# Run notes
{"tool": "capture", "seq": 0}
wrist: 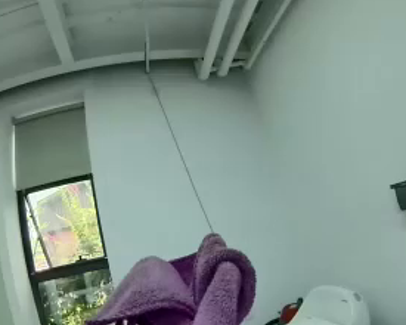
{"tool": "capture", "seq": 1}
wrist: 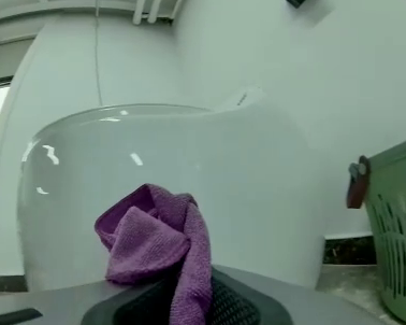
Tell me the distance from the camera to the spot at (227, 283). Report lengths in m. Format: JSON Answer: {"value_m": 0.07}
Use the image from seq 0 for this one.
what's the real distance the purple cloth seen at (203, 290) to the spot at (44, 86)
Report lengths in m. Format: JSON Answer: {"value_m": 2.38}
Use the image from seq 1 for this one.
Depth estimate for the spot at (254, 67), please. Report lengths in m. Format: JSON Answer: {"value_m": 0.80}
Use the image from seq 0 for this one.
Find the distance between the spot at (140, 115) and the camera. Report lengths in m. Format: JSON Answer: {"value_m": 1.91}
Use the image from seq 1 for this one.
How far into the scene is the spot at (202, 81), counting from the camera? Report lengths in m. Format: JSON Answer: {"value_m": 1.27}
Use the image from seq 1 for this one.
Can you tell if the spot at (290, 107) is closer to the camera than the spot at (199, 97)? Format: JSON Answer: {"value": true}
